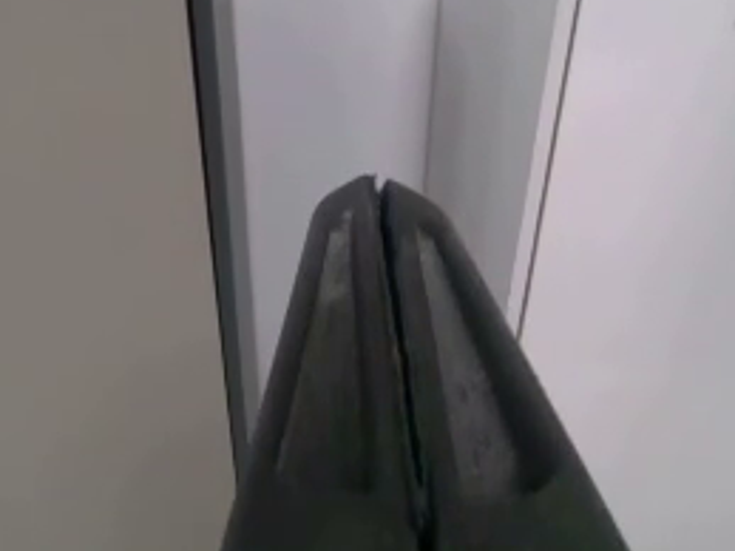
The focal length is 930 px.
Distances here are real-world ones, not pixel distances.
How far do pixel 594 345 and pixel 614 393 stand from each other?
57 mm

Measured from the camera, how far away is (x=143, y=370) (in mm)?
619

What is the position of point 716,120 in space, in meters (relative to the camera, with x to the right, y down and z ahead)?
(0.204, -0.091, 0.555)

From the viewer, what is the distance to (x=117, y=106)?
0.491m

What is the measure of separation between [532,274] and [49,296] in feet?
1.014

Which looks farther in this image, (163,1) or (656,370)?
(656,370)

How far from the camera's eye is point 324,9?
770mm

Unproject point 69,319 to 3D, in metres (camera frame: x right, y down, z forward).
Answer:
(-0.191, 0.028, 0.580)

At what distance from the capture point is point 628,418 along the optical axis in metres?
0.719

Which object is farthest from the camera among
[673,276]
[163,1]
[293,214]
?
[293,214]

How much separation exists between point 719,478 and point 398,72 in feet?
1.425

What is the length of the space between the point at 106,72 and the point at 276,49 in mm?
326

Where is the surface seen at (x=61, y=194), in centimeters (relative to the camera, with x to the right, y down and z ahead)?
(-17.7, -4.6, 52.0)

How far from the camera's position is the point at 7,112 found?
0.483 metres

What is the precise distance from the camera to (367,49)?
0.798 metres

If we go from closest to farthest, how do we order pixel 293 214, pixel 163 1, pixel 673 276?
1. pixel 163 1
2. pixel 673 276
3. pixel 293 214

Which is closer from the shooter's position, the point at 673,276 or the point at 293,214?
the point at 673,276

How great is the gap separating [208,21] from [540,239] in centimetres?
25.3

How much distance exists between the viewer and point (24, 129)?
490mm

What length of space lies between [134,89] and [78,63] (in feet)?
0.106

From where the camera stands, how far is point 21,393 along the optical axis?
61.6 cm

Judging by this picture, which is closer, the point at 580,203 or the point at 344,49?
the point at 580,203

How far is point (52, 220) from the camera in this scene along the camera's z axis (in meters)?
0.530
